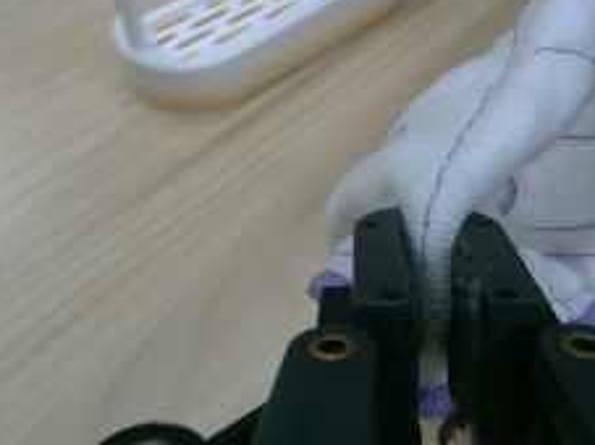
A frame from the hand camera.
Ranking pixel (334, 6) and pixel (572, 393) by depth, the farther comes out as pixel (334, 6).
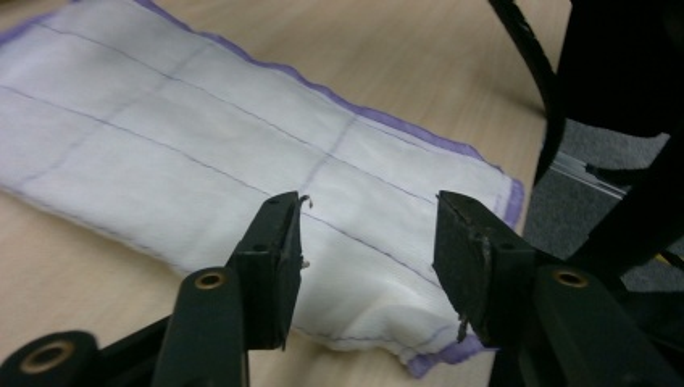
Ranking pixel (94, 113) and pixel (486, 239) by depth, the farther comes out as pixel (94, 113).
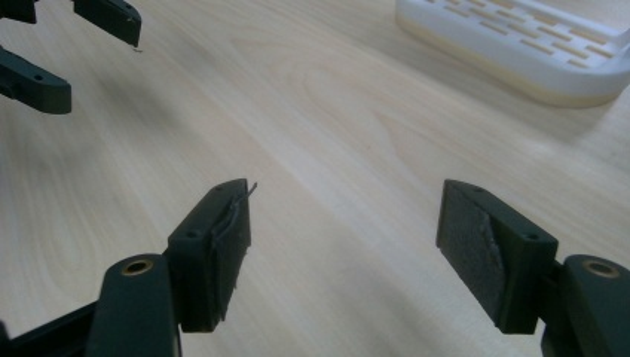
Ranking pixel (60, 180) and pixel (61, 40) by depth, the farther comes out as pixel (61, 40).
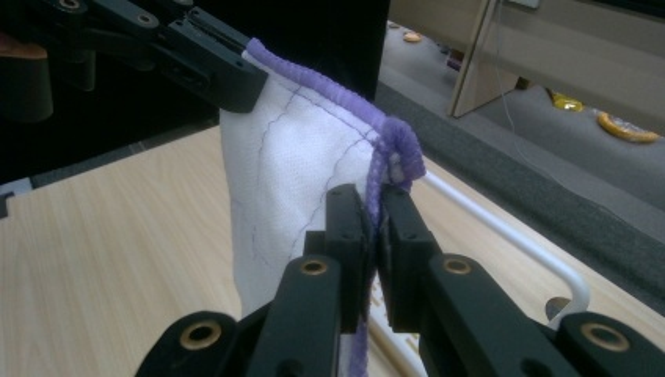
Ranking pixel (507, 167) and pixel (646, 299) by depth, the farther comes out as pixel (507, 167).
